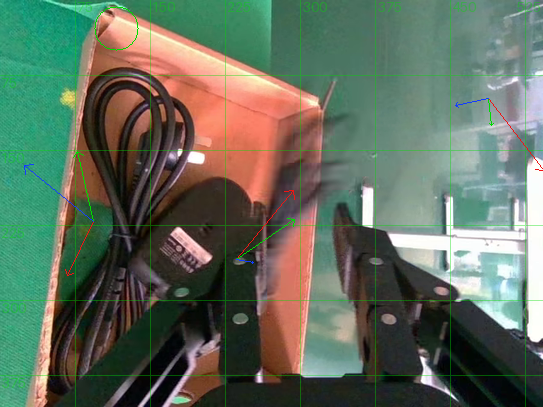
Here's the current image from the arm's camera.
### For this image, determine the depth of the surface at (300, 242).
About 0.313 m

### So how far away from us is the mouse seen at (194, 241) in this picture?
About 0.250 m

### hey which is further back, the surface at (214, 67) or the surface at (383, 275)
The surface at (214, 67)

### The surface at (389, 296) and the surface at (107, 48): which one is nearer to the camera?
The surface at (389, 296)

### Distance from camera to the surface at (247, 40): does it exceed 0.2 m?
Yes

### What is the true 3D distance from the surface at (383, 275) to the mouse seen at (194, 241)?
About 0.167 m

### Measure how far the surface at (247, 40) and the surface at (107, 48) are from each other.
About 0.130 m

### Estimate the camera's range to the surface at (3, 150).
About 0.205 m

